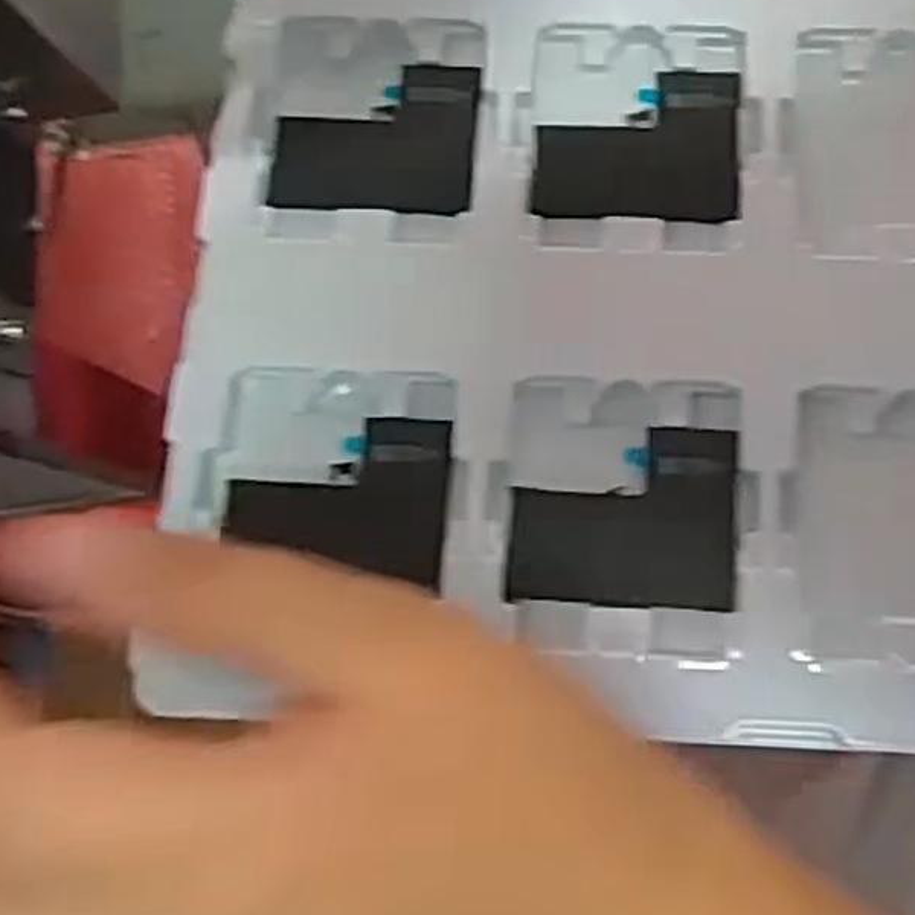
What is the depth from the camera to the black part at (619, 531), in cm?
38.4
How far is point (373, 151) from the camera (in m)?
0.425
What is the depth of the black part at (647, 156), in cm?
42.5
